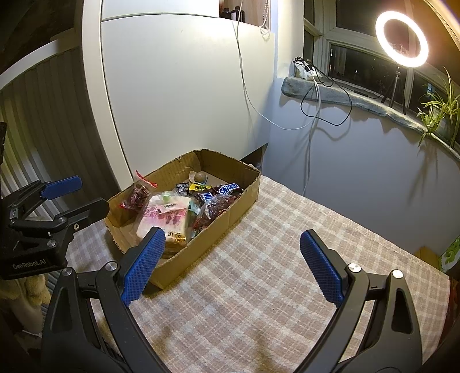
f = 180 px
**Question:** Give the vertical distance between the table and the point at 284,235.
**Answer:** It's 0.0 cm up.

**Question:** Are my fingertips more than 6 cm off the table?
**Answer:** Yes

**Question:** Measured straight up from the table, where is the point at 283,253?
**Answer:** It's 0.0 cm up.

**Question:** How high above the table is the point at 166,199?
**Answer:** It's 4.4 cm up.

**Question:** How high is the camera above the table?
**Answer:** It's 25.1 cm up.

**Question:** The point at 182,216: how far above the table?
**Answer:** It's 3.7 cm up.

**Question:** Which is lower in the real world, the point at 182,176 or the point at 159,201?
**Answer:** It's the point at 182,176.

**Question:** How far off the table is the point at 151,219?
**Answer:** It's 4.1 cm up.

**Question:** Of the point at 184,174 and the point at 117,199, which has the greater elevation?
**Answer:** The point at 117,199 is higher.

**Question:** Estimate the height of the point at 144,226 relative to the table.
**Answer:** Its height is 4.1 cm.

